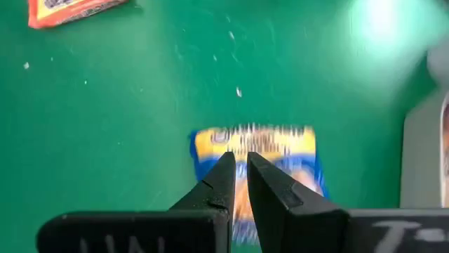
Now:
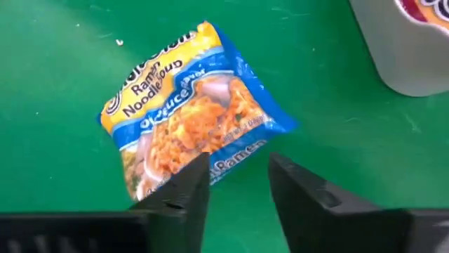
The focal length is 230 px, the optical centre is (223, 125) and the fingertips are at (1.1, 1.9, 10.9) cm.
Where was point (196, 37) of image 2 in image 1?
[303, 138]
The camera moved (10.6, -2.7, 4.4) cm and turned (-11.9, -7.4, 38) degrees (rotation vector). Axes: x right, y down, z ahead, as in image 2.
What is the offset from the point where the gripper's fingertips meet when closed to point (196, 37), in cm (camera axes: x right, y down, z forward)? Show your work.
Same point in image 1: (303, 138)
Lens distortion: small
Corrected for the turn = (303, 138) rotated by (11.9, 7.4, -38) degrees = (313, 26)
Disparity in x = 313 - 196 = 117 px
Pixels from centre = 313 - 223 = 90 px
Depth = (focal length × move right - pixels from centre × move ahead) / disparity = (230 × 10.6 - 90 × 4.4) / 117 = (2438 - 396) / 117 = 2042 / 117 = 17.5 cm
Right of the camera = (x - centre x) × depth / focal length = (196 - 223) × 17.5 / 230 = -2.1 cm
Down from the camera = (y - centre y) × depth / focal length = (37 - 125) × 17.5 / 230 = -6.7 cm
From the fingertips = (right, down, depth) - fingertips = (-2.1, -6.7, 17.5) - (1.1, 1.9, 10.9) = (-3.2, -8.6, 6.6) cm
Between the fingers? no
